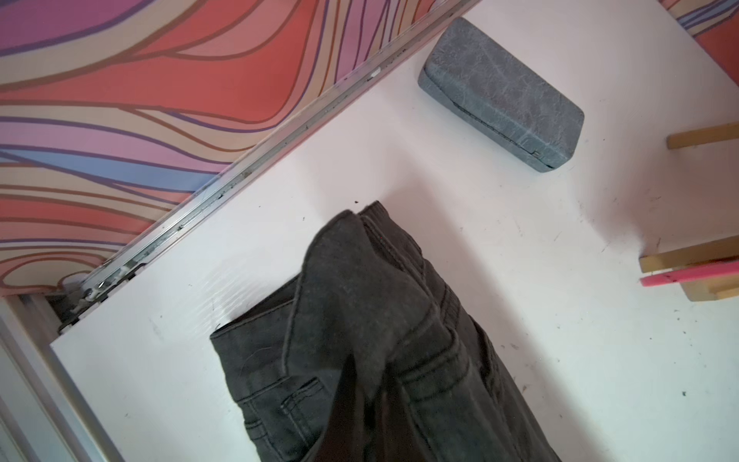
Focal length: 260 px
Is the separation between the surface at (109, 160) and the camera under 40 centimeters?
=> Yes
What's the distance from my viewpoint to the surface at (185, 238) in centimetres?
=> 23.8
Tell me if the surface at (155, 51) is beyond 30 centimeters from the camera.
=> No
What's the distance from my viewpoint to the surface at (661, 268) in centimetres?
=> 24.2
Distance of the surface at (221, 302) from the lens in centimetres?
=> 23.2
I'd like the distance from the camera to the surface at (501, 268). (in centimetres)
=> 25.1
